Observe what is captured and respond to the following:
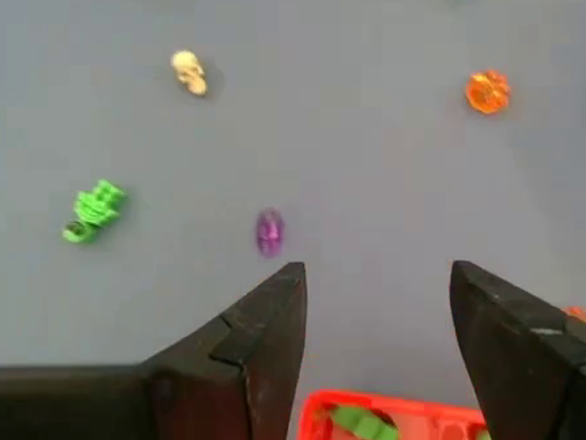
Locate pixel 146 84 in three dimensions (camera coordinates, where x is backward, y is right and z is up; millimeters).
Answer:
(-256, -84, 79)

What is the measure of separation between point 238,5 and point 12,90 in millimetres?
140

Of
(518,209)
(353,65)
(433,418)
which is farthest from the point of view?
(353,65)

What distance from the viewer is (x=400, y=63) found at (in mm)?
248

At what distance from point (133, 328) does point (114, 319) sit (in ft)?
0.038

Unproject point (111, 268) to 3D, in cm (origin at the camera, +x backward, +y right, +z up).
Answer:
(-23.6, -9.6, -2.6)

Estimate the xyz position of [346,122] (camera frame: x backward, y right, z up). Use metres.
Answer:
(-0.244, 0.032, 0.057)

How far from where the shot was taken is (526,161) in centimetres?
23.2

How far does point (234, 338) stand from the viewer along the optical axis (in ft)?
0.221

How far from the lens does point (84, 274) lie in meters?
0.237

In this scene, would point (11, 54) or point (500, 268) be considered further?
point (11, 54)

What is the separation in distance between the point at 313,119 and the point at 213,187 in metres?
0.069

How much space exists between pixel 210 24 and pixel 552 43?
8.34 inches

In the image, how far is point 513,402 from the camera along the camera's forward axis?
73 millimetres

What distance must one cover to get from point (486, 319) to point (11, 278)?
244 millimetres

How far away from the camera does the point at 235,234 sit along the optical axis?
9.28 inches

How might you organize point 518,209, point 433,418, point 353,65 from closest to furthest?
point 433,418 → point 518,209 → point 353,65

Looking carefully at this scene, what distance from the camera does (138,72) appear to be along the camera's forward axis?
25.8 cm

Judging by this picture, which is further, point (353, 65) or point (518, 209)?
point (353, 65)

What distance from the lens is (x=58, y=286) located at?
23.6cm

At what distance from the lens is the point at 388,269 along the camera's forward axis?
0.743 feet

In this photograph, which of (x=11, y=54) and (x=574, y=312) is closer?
(x=574, y=312)

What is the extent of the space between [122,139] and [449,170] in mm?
188
